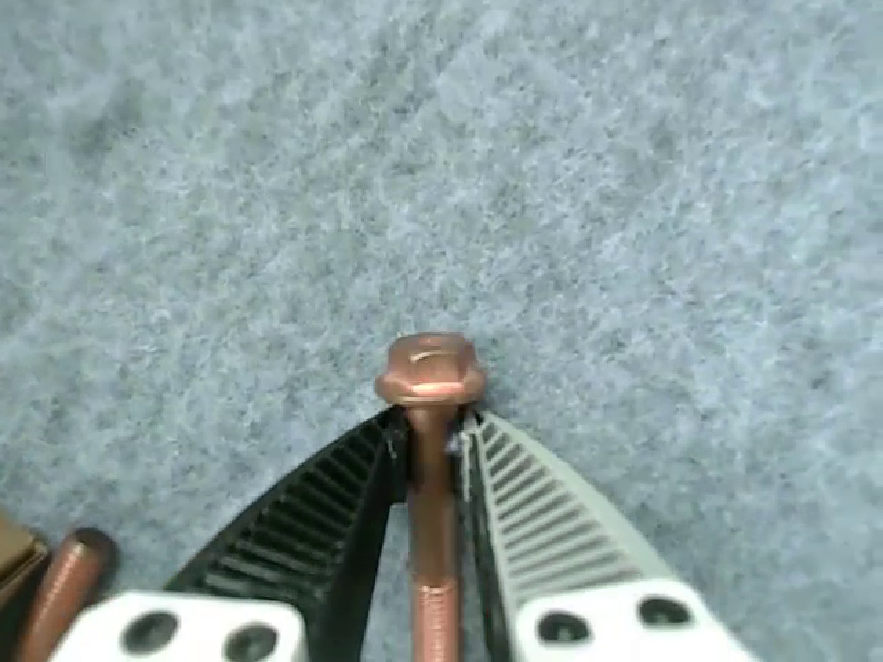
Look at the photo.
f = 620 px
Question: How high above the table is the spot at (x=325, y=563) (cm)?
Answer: 4 cm

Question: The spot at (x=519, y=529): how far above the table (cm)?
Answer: 3 cm

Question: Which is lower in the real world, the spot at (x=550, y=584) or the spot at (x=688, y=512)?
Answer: The spot at (x=688, y=512)

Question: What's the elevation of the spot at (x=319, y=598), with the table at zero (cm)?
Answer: 4 cm

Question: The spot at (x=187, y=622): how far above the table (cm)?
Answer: 5 cm

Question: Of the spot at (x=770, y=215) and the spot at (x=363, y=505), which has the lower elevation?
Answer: The spot at (x=770, y=215)

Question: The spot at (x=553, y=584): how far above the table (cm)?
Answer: 4 cm

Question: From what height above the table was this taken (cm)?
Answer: 12 cm

